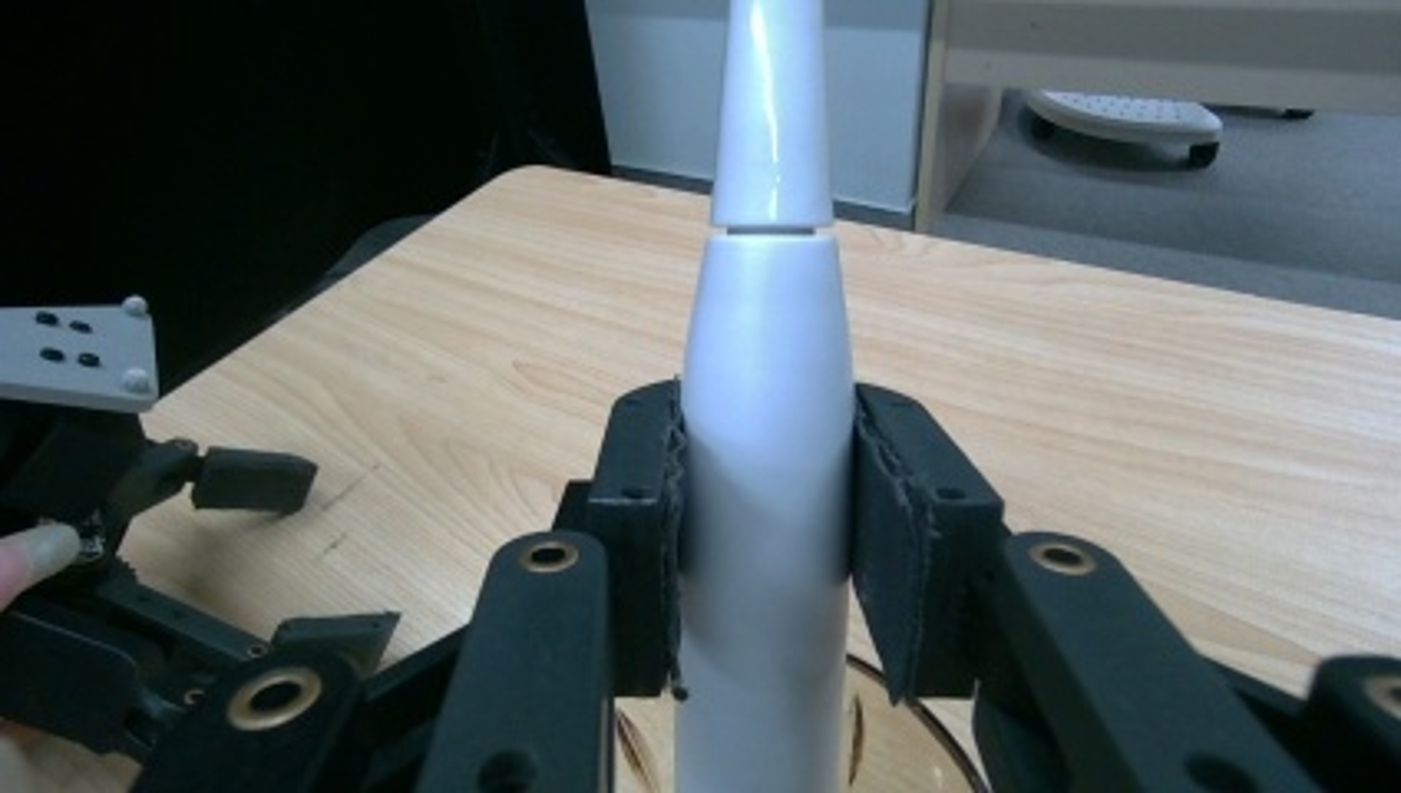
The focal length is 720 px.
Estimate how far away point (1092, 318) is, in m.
0.33
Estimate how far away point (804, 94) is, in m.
0.09
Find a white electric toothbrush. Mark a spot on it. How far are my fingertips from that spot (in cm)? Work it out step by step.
Where the fingertips would meet: at (756, 437), depth ≈ 11.2 cm
White electric toothbrush: at (764, 384), depth ≈ 8.8 cm
Ahead = object depth − fingertip depth = 8.8 − 11.2 = -2.4 cm
Right of the fingertips ≈ -0.1 cm
Down from the fingertips ≈ -0.8 cm
Total distance = √(ahead² + right² + down²) = √((-2.4)² + (-0.1)² + (-0.8)²) = 2.5 cm
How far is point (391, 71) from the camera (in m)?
1.40
